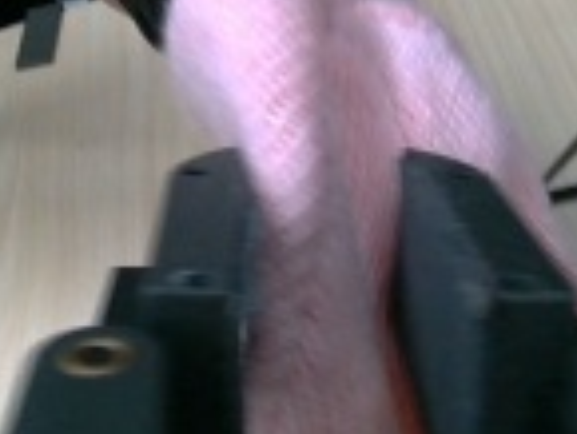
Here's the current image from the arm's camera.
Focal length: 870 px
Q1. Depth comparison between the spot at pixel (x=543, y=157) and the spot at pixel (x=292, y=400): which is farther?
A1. the spot at pixel (x=543, y=157)

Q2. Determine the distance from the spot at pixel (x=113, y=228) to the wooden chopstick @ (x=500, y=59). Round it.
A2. not in view

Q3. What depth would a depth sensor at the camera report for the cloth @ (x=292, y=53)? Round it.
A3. 5 inches

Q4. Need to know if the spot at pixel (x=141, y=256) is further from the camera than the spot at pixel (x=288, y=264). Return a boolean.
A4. true

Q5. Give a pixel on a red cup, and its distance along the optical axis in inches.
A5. not in the image

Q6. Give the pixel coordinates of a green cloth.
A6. not in this picture

